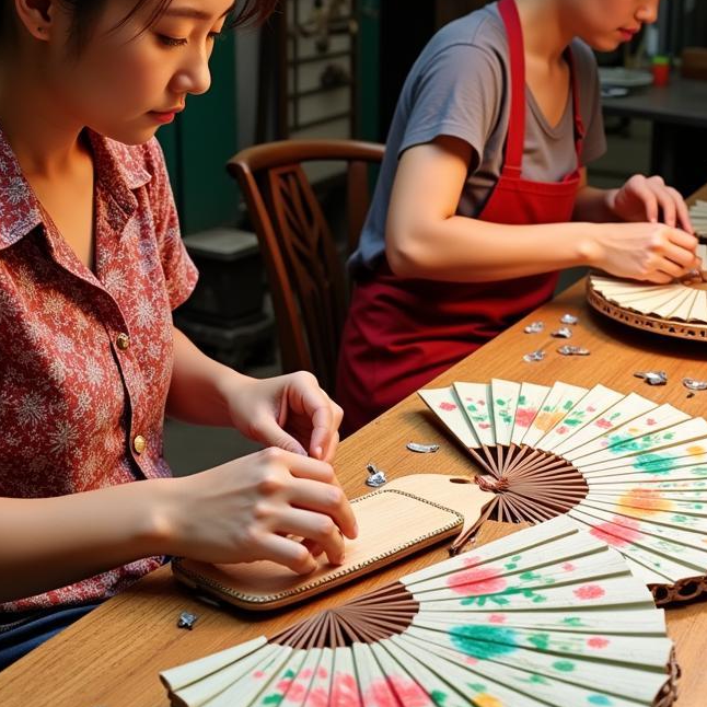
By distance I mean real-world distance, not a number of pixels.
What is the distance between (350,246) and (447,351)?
455 millimetres

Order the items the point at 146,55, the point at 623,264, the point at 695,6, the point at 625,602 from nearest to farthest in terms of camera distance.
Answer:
the point at 625,602
the point at 146,55
the point at 623,264
the point at 695,6

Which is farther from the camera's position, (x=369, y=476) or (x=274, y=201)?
(x=274, y=201)

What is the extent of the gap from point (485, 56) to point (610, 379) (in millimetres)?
690

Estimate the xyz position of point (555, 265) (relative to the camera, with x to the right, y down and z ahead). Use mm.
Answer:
(310, -136, 1923)

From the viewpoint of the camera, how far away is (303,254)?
2291 millimetres

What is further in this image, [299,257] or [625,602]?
[299,257]

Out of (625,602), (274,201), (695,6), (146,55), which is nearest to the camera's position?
(625,602)

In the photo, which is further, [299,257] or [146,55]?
[299,257]

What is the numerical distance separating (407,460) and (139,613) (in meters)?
0.39

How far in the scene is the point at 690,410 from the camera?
149cm

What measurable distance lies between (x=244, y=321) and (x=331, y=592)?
315 cm

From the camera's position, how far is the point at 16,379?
1.19m

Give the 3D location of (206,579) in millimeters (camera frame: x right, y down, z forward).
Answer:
(-125, 192, 1067)

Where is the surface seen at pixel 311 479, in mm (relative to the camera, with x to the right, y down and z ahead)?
(-36, 107, 1065)

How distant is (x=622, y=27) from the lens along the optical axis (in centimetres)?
206

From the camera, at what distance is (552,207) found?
84.6 inches

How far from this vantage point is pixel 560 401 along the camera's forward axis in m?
1.43

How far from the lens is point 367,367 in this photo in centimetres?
213

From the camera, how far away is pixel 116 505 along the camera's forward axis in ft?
3.53

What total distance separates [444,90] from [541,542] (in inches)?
43.0

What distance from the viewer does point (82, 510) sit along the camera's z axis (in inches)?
42.6

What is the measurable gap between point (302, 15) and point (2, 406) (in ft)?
13.0
